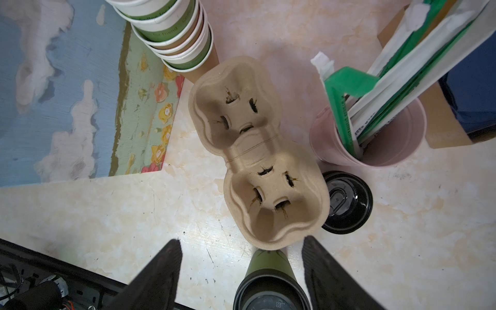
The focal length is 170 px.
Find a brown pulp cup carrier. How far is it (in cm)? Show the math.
Location: (257, 150)
Edge pixels: (213, 68), (299, 240)
Apparent size = sqrt((299 - 213)^2 + (240 - 68)^2) = 192 px
Actual size: about 21.2 cm
Depth = focal length * actual size / apparent size = 170 * 21.2 / 192 = 18.8 cm
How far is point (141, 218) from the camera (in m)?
0.35
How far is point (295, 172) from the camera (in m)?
0.21
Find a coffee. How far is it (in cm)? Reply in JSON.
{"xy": [269, 284], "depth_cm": 19.5}
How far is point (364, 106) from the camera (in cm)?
20.7
